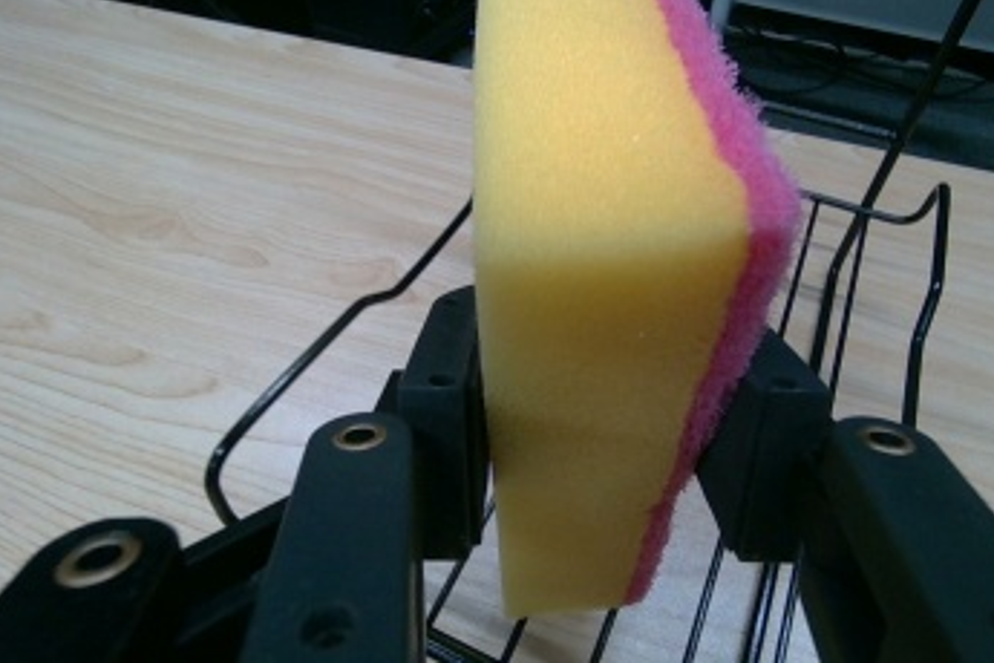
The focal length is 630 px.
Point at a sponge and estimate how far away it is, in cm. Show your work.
Location: (635, 208)
Edge pixels: (479, 294), (773, 294)
Span in the image = 773 − 479 = 294 px
Real span ≈ 2.5 cm
Distance = focal length × real span ÷ span in the image = 630 × 2.5 ÷ 294 = 5.4 cm
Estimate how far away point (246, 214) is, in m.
0.279
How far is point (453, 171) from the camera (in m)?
0.300
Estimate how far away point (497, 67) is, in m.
0.065
